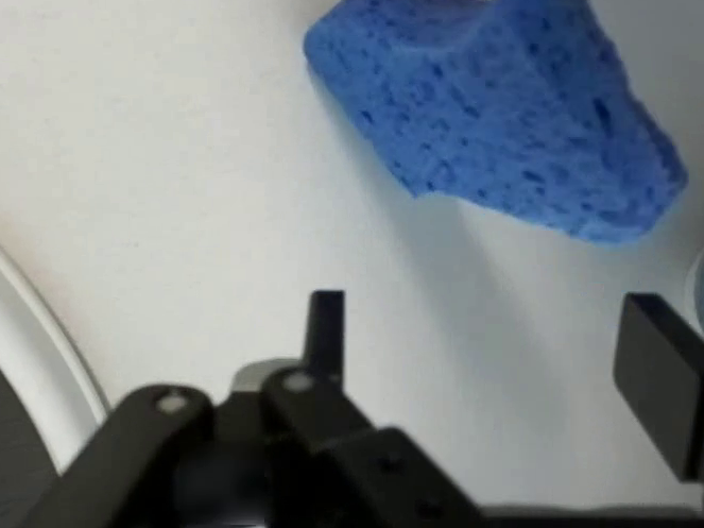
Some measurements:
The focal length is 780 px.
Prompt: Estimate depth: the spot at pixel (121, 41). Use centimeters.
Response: 24.3 cm or so.

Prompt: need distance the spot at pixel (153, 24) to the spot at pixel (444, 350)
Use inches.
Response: approx 6.3 in

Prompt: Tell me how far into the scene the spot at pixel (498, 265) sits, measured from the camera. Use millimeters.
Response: Roughly 300 mm.

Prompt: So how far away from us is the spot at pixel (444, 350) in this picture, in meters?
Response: 0.307 m, roughly.

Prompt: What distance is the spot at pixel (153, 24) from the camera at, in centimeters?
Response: About 24.4 cm.

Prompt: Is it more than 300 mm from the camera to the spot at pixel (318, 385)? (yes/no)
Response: no

